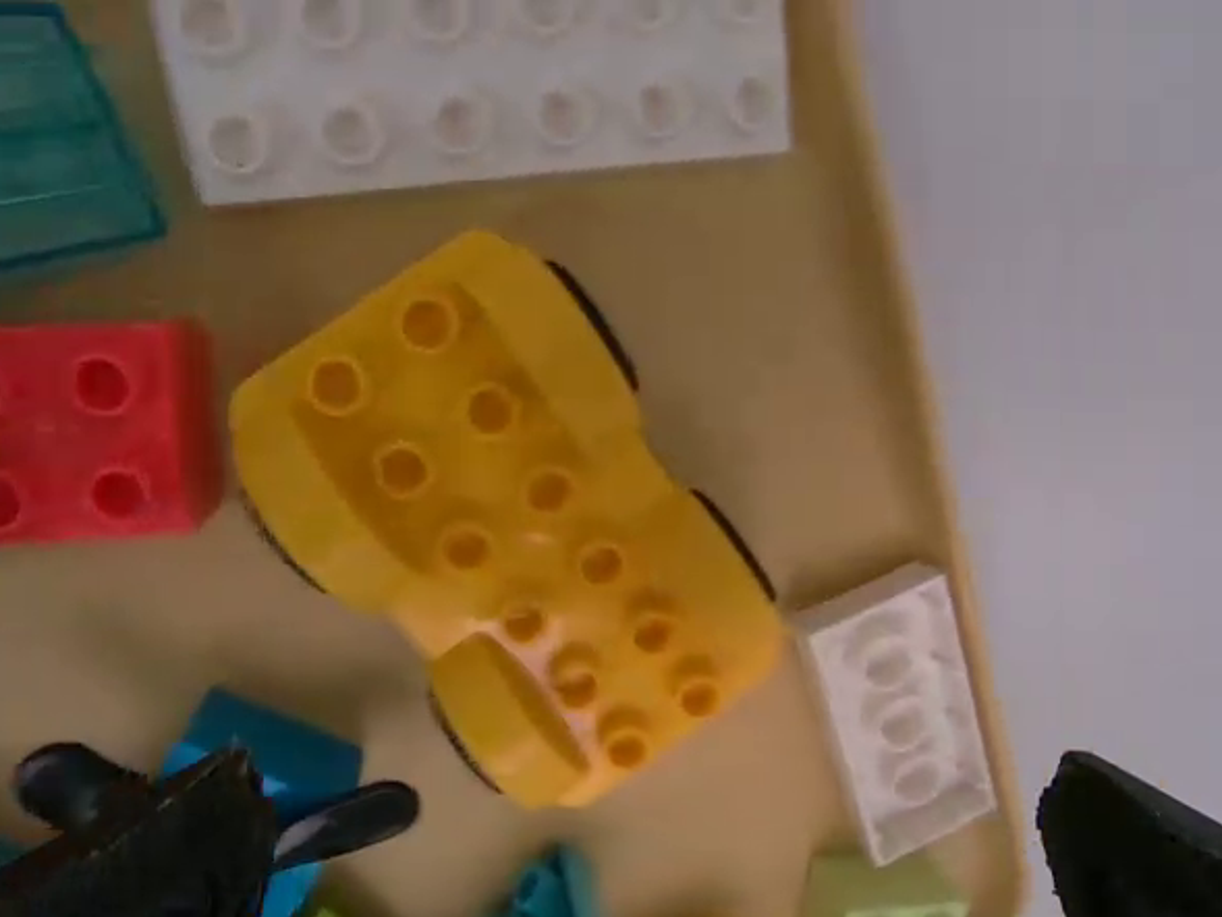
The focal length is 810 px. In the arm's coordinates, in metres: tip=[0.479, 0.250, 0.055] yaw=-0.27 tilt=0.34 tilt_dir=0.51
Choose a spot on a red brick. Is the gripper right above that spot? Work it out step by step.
Red brick: pixel (90, 434)
Where the gripper would land: (579, 641)
Offset right in the image ~ -0.072 m
Offset up in the image ~ 0.038 m
Image right, in the arm's axes = (cos(yaw), sin(yaw)) = (cos(-0.27), sin(-0.27)) = (0.964, -0.267)
Image up, in the arm's axes = (-sin(yaw), cos(yaw)) = (0.267, 0.964)
Move = offset right * image right + offset up * image up = -0.072 * (0.964, -0.267) + 0.038 * (0.267, 0.964) = (-0.059, 0.056) m
New position = tip + move = (0.479, 0.250) + (-0.059, 0.056) = (0.420, 0.306) m
Length of the move = sqrt((-0.059)**2 + 0.056**2) = 0.081 m
Lined up (within 0.02 m)? 0.081 >= 0.02, so no
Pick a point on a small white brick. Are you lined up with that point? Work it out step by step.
Small white brick: pixel (899, 712)
Where the gripper would land: (579, 641)
Offset right in the image ~ 0.073 m
Offset up in the image ~ -0.030 m
Image right, in the arm's axes = (cos(yaw), sin(yaw)) = (cos(-0.27), sin(-0.27)) = (0.964, -0.267)
Image up, in the arm's axes = (-sin(yaw), cos(yaw)) = (0.267, 0.964)
Move = offset right * image right + offset up * image up = 0.073 * (0.964, -0.267) + (-0.030) * (0.267, 0.964) = (0.062, -0.048) m
New position = tip + move = (0.479, 0.250) + (0.062, -0.048) = (0.541, 0.202) m
Length of the move = sqrt(0.062**2 + (-0.048)**2) = 0.078 m
Lined up (within 0.02 m)? 0.078 >= 0.02, so no
